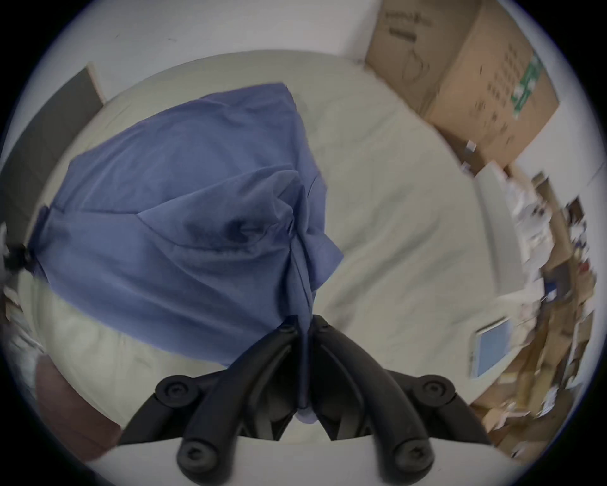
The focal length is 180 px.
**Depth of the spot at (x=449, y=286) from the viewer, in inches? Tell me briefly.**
The range from the camera to the spot at (x=449, y=286) is 6.7 inches.

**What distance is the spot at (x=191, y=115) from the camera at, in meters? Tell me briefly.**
The depth of the spot at (x=191, y=115) is 0.206 meters.

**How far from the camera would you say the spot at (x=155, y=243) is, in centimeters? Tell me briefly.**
The depth of the spot at (x=155, y=243) is 13.7 centimeters.

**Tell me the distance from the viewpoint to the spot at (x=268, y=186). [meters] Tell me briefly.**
In this image, the depth of the spot at (x=268, y=186) is roughly 0.154 meters.

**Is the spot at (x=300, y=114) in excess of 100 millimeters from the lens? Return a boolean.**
true

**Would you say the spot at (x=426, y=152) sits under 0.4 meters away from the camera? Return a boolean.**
true

